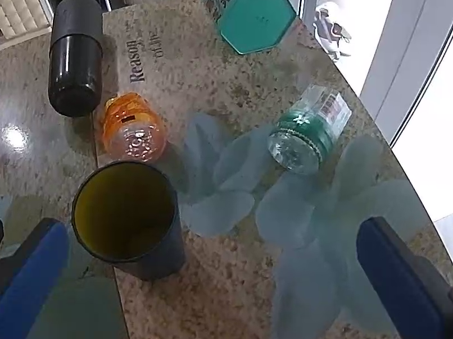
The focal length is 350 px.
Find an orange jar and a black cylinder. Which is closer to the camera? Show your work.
Orange jar: pixel (134, 132), depth ≈ 33.3 cm
Black cylinder: pixel (75, 56), depth ≈ 39.5 cm
Comparison: 33.3 < 39.5
Closer to the camera: orange jar
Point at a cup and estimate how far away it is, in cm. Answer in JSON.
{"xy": [125, 218], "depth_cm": 28.9}
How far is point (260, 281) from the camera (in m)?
0.29
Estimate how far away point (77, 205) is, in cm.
22.3
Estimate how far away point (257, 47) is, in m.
0.47
